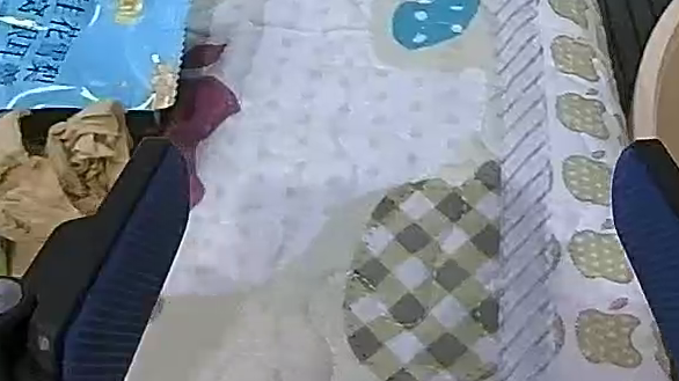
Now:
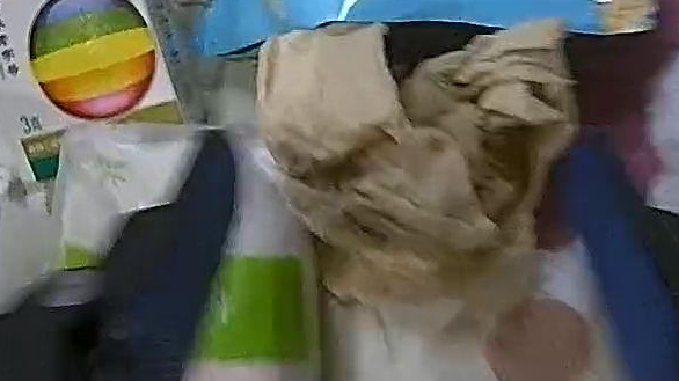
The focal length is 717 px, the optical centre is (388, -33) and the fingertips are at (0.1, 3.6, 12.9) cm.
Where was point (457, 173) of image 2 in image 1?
[54, 183]
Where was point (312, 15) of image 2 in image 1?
out of view
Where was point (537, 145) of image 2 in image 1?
[107, 172]
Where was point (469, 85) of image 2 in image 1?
[67, 139]
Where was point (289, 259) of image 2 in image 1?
out of view
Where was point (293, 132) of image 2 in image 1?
out of view
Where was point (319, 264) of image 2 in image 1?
[6, 255]
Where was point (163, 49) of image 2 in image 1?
out of view
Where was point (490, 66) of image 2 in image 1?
[76, 127]
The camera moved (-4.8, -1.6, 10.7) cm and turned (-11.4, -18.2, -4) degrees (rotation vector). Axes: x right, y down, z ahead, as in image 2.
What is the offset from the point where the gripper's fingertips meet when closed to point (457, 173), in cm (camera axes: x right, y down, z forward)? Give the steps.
Match in image 1: (54, 183)
Lens distortion: too large to triangulate
Estimated depth ≈ 11.4 cm
Right of the camera = (x - centre x) * depth / focal length = (457 - 388) * 11.4 / 717 = 1.1 cm
Down from the camera = (y - centre y) * depth / focal length = (173 - (-33)) * 11.4 / 717 = 3.3 cm
From the fingertips = (right, down, depth) - fingertips = (1.1, 3.3, 11.4) - (0.1, 3.6, 12.9) = (1.0, -0.3, -1.5) cm
Between the fingers? yes
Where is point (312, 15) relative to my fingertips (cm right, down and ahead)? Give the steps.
Match in image 1: out of view, so can't triangulate
Estimated depth ≈ 15.0 cm
Right of the camera = (x - centre x) * depth / focal length = (312 - 388) * 15.0 / 717 = -1.6 cm
Down from the camera = (y - centre y) * depth / focal length = (15 - (-33)) * 15.0 / 717 = 1.0 cm
From the fingertips = (right, down, depth) - fingertips = (-1.6, 1.0, 15.0) - (0.1, 3.6, 12.9) = (-1.7, -2.6, 2.1) cm
Between the fingers? no
